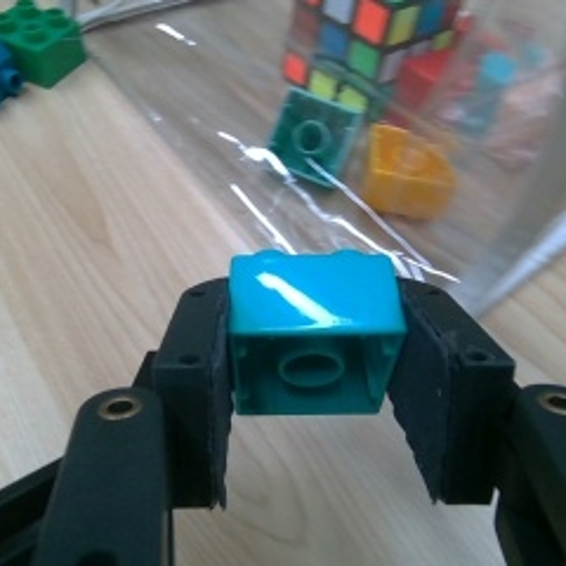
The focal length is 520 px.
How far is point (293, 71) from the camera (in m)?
0.26
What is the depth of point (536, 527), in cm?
6.7
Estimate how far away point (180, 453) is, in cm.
7.4
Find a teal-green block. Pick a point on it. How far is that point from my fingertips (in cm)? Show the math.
Where the fingertips would meet: pixel (308, 313), depth: about 11.2 cm
Teal-green block: pixel (314, 324), depth: about 9.0 cm
Forward = object depth - fingertip depth = 9.0 - 11.2 = -2.2 cm
Right of the fingertips: about -0.1 cm
Down from the fingertips: about 0.1 cm
Straight-line distance = sqrt(forward^2 + right^2 + down^2) = sqrt((-2.2)^2 + (-0.1)^2 + 0.1^2) = 2.2 cm
